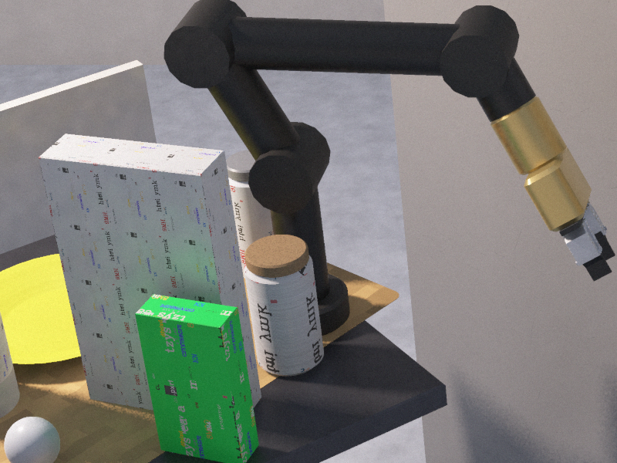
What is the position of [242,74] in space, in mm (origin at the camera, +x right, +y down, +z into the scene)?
(-69, -164, 1745)

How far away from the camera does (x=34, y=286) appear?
2.01 m

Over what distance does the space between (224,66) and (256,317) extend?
27.0 cm

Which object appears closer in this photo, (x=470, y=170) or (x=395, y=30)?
(x=395, y=30)

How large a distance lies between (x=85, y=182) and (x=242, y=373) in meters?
0.25

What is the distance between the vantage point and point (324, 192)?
149.39 inches

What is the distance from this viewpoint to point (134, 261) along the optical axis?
168.0 centimetres

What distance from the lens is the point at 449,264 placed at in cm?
236.6

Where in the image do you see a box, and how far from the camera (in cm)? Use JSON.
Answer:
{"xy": [197, 378], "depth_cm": 164.1}

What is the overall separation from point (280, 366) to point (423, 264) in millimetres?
681

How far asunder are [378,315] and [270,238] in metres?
1.56

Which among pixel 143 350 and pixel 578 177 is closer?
pixel 143 350

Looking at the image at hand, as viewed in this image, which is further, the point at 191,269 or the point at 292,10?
the point at 292,10

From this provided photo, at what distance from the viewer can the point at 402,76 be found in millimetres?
2298

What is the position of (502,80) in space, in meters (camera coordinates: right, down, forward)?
(0.200, -0.156, 1.719)

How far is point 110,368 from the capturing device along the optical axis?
1772 millimetres

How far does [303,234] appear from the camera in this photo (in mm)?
1819

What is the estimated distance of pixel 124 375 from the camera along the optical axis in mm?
1769
